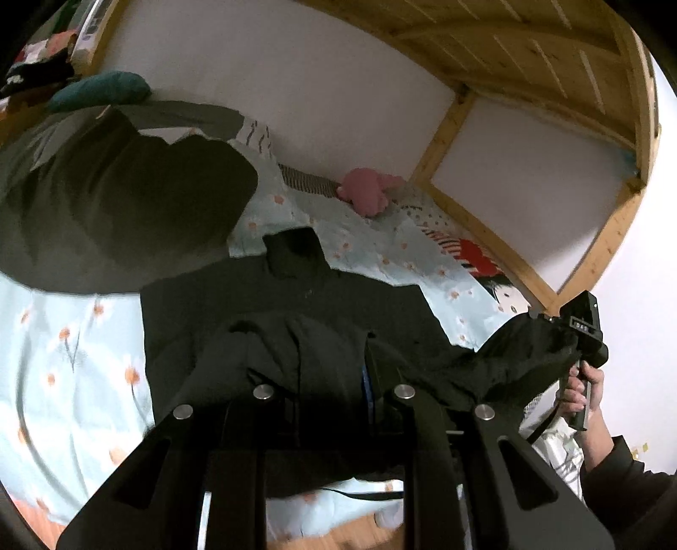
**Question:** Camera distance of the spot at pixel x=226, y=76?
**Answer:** 790 mm

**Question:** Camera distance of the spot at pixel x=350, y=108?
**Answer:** 1082 mm

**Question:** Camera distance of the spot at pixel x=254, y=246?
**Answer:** 468 mm

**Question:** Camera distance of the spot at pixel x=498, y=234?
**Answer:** 1047 mm

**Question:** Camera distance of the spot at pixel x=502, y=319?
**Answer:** 648 mm

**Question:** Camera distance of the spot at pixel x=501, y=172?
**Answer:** 1041 mm

